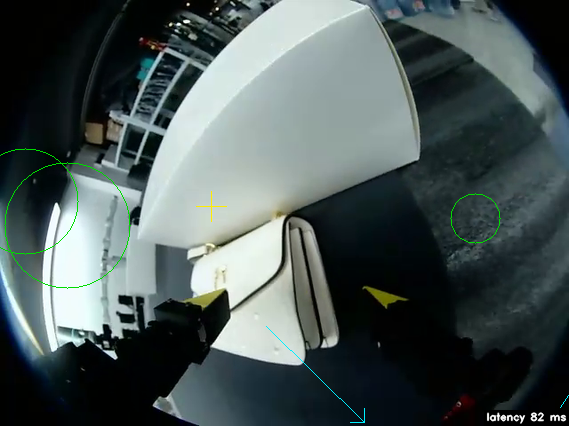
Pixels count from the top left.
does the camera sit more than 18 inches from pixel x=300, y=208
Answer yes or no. no
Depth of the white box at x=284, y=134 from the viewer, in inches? about 4.3 inches
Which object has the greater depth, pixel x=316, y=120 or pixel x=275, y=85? pixel x=316, y=120
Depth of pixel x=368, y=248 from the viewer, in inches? about 6.5 inches
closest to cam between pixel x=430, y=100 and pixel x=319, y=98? pixel x=319, y=98
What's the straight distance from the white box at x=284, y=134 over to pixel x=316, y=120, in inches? about 0.8 inches
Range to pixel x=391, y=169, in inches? about 6.2 inches
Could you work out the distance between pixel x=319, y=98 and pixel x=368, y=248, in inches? about 5.2 inches
